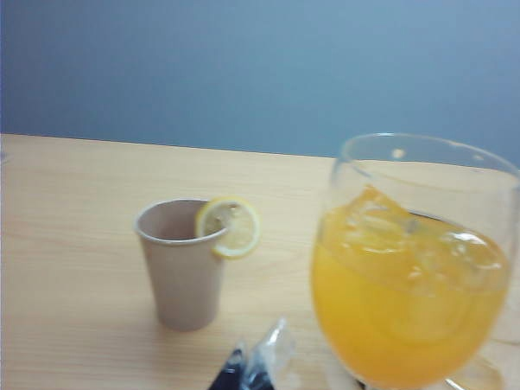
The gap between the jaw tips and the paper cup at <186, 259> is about 20.5 centimetres.
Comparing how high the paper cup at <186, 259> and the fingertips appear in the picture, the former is higher.
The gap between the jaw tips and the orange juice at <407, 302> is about 6.7 centimetres.
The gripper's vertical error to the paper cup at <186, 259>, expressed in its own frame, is 9.4 centimetres down.
